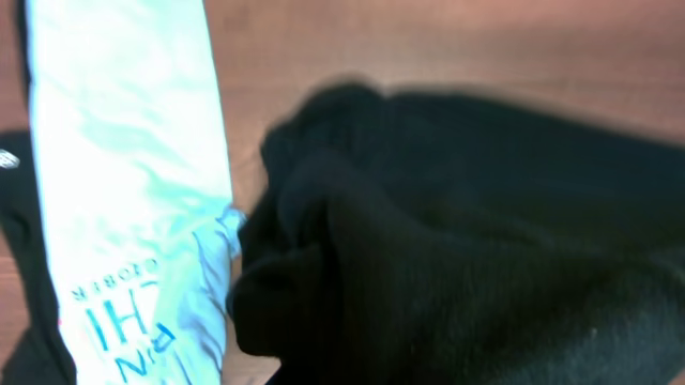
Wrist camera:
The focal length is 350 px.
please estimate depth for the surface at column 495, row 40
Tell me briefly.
50.1 cm or so.
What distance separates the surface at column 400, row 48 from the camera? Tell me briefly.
48.8 cm.
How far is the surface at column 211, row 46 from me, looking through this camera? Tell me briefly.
46.8 cm or so.
